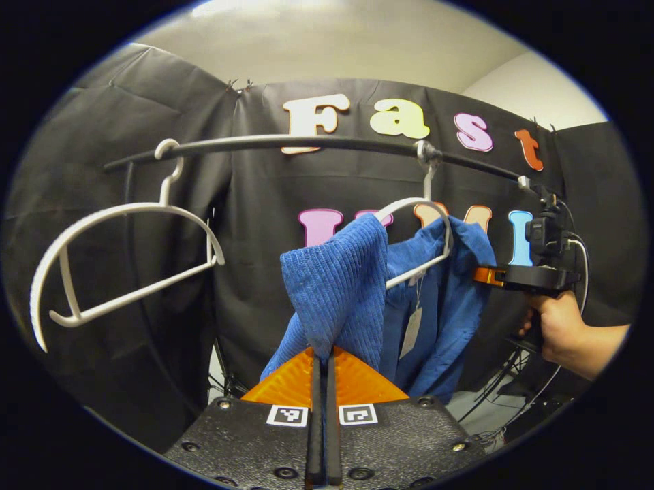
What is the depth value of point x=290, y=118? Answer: 30.3 inches
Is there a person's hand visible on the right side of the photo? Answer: Yes, a hand is visible on the right, holding a black device.
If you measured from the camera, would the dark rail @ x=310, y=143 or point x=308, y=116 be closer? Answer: the dark rail @ x=310, y=143
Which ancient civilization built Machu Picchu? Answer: The Inca
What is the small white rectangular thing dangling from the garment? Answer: A clothing tag
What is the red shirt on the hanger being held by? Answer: The garment on the hanger is blue, not red, and the orange-tipped gripper in front is holding it.
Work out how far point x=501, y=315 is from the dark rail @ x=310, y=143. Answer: 36.2 inches
